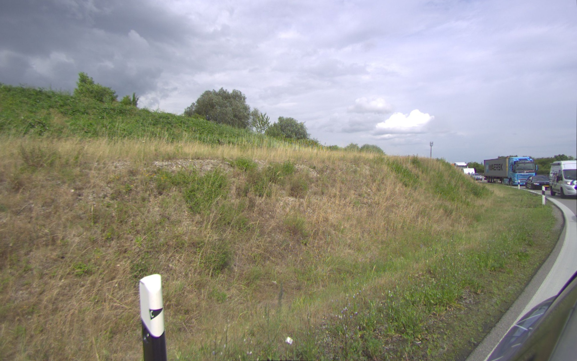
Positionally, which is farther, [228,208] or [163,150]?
[163,150]

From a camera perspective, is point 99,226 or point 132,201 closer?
point 99,226

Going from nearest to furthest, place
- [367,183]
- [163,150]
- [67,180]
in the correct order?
1. [67,180]
2. [163,150]
3. [367,183]

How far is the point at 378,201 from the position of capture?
34.4ft

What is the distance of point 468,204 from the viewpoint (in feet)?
47.9

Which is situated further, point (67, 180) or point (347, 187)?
point (347, 187)

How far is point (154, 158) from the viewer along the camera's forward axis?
24.2 feet

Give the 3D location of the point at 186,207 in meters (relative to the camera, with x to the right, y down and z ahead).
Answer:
(-1.98, 0.59, 6.05)

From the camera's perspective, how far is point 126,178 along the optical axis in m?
6.14

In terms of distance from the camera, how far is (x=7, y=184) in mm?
4939

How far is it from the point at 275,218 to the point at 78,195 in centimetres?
388

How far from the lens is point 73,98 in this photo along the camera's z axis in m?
18.9

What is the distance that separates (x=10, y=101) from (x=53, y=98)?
2110mm

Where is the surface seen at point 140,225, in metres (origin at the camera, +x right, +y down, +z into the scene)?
(-2.49, 0.81, 5.15)

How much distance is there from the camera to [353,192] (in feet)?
32.7

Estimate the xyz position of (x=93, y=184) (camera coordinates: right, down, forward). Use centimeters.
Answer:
(-358, 13, 559)

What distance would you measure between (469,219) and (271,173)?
8.48 m

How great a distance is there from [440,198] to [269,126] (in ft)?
163

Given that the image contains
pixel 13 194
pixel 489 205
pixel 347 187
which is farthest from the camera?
pixel 489 205

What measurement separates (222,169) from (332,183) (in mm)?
4316

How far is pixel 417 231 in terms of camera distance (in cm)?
907

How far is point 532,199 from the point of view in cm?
1903

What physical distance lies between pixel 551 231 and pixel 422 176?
24.3 feet
